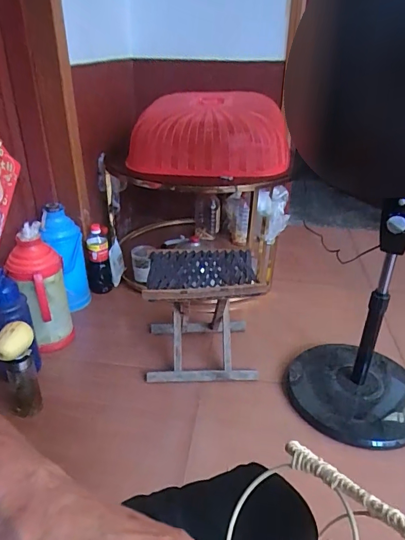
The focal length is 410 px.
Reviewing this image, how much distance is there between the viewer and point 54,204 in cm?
126.2

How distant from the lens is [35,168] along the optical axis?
125.9 cm

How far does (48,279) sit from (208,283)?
447 mm

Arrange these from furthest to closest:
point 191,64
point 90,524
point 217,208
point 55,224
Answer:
point 217,208 > point 191,64 > point 55,224 > point 90,524

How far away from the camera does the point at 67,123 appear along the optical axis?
1225 mm

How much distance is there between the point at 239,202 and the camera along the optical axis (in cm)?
183.7

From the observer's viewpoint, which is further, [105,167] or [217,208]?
[217,208]

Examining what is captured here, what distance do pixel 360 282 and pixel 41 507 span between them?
4.939 feet

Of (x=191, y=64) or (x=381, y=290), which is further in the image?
(x=191, y=64)

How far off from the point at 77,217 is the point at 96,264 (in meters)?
0.18

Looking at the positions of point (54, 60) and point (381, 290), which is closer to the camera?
point (381, 290)

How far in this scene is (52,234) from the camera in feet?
4.12

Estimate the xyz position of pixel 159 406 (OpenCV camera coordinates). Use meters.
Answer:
(-0.113, 0.358, 1.078)

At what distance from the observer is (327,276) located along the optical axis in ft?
5.31

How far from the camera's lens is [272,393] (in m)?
1.14

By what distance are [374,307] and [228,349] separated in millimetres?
422

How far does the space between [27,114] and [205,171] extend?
53.8cm

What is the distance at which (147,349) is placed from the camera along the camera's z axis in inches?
49.77

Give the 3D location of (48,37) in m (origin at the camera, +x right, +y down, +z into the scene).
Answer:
(-0.390, -0.588, 1.040)

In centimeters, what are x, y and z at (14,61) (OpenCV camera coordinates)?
(-49.1, -54.5, 107.0)

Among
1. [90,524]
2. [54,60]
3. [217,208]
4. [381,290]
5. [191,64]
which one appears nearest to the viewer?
[90,524]

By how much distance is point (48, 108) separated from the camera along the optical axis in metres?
1.18

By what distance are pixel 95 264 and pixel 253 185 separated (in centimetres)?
61.3
